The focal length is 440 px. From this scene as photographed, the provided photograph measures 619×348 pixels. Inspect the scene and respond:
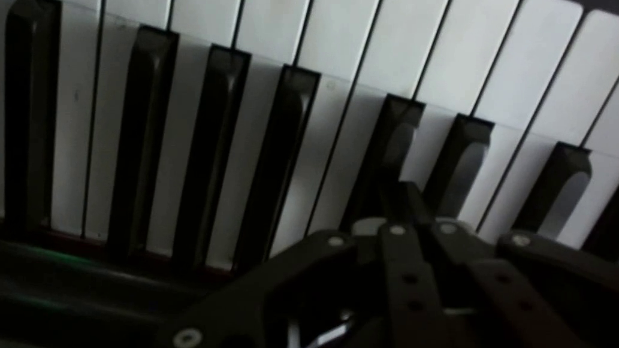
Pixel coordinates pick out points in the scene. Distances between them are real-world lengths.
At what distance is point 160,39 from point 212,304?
10.7 centimetres

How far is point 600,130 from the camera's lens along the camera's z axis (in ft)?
0.563

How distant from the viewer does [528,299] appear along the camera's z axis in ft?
0.295

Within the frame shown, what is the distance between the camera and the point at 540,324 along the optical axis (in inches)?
3.18

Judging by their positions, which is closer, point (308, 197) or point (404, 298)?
point (404, 298)

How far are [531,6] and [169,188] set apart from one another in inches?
6.21

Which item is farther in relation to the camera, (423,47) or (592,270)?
(423,47)

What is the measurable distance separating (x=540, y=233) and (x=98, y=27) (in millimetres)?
190

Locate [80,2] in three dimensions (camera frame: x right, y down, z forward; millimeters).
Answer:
(-83, -62, 158)

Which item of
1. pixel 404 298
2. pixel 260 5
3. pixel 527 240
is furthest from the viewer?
pixel 260 5

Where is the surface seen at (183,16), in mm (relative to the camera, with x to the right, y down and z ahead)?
(-46, -58, 160)

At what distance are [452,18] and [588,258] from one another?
9.2cm

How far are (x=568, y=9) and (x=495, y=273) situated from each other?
11.1 centimetres

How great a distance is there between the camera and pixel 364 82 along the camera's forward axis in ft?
0.555

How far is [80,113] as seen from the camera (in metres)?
0.176

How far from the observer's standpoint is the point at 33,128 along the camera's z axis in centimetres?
16.9

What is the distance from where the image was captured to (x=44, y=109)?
0.560 ft

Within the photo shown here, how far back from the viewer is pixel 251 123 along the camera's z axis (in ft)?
0.583

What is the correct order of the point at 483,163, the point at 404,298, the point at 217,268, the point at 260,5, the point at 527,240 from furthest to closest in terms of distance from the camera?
the point at 217,268
the point at 483,163
the point at 260,5
the point at 527,240
the point at 404,298

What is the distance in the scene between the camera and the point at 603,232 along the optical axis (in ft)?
0.620

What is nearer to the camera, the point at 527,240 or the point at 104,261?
the point at 527,240

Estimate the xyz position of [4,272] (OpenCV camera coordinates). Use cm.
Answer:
(-12.1, 3.9, 17.7)

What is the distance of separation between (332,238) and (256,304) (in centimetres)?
3.3
